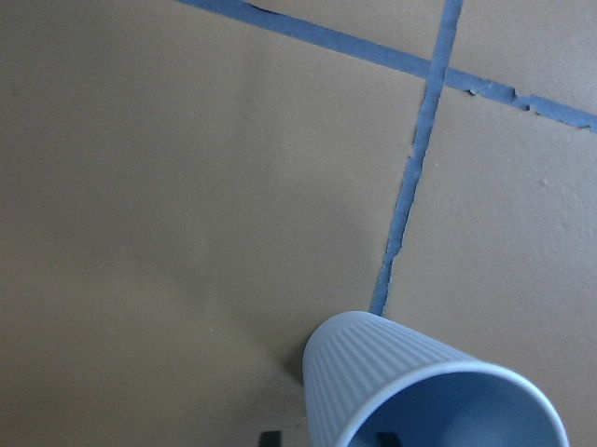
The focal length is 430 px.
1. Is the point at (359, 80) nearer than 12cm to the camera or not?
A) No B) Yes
A)
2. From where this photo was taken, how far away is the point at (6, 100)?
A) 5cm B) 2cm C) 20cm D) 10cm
C)
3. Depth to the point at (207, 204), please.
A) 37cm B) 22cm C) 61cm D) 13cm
B)
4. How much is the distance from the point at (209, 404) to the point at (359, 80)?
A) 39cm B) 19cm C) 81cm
B)
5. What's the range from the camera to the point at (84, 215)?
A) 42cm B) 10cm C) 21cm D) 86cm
C)
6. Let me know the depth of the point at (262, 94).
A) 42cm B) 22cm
B)
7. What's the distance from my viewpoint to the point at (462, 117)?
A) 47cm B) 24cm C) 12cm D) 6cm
B)
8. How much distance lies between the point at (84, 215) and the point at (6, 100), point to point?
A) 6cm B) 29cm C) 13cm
A)
